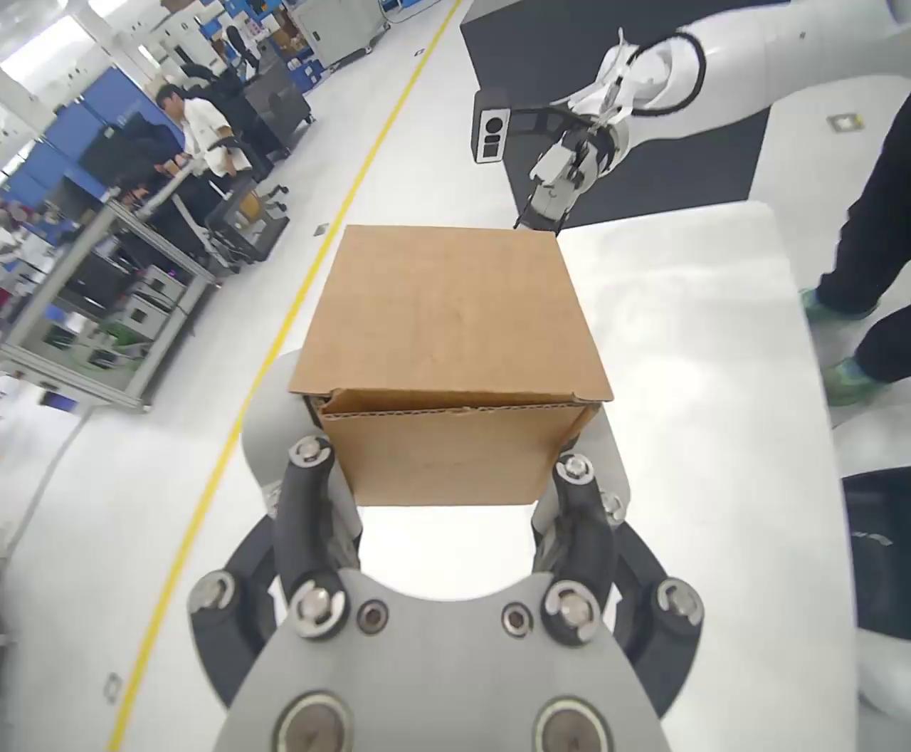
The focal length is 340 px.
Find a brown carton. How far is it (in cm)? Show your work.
Location: (450, 364)
Edges: (297, 365), (601, 365)
Size in the image = 601 - 297 = 304 px
True size ≈ 8.3 cm
Distance = focal length * true size / size in the image = 340 * 8.3 / 304 = 9.3 cm
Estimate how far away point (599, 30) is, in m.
0.741
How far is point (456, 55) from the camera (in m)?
3.170
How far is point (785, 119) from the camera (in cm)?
134.9
